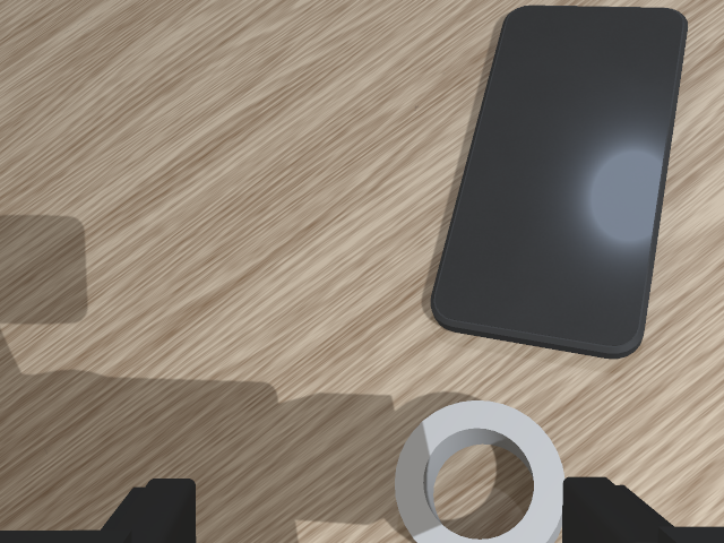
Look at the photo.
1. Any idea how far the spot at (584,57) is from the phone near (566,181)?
approx. 0.057 m
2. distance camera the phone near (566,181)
approx. 0.275 m
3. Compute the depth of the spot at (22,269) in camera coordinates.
approx. 0.329 m
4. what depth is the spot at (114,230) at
approx. 0.327 m
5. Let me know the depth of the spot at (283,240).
approx. 0.303 m
